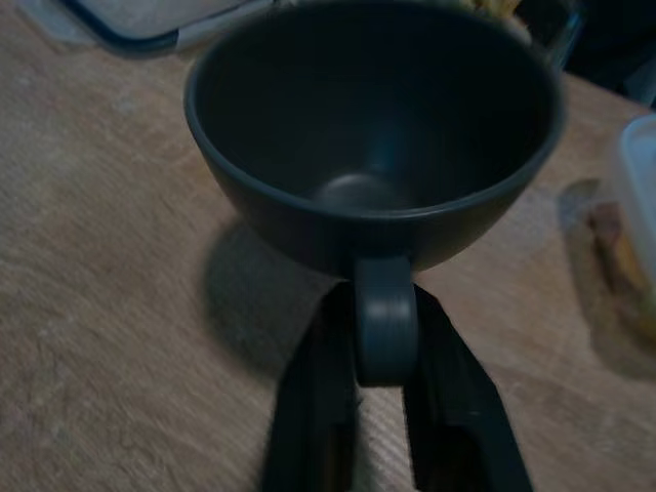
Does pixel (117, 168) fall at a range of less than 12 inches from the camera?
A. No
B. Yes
B. Yes
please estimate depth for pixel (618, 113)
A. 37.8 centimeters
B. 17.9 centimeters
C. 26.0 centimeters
C. 26.0 centimeters
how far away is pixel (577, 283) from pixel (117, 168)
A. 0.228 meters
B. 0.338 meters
A. 0.228 meters
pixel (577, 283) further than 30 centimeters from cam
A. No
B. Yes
A. No
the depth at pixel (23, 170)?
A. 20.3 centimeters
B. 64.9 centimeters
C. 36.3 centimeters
A. 20.3 centimeters
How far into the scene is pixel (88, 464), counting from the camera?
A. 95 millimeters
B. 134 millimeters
B. 134 millimeters
